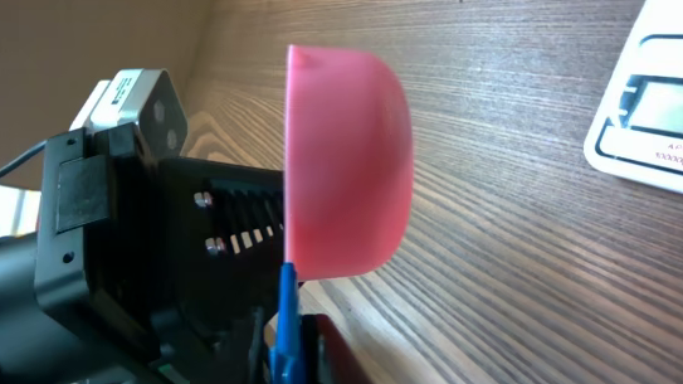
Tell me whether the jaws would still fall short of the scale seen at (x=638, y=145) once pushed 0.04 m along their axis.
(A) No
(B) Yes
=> (B)
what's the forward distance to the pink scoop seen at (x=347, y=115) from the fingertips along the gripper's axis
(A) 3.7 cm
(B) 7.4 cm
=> (A)
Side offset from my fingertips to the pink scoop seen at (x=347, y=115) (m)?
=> right: 0.017 m
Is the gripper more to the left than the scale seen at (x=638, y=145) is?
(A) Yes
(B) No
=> (A)
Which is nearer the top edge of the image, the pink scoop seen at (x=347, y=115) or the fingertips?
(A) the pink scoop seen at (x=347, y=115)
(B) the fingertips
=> (A)
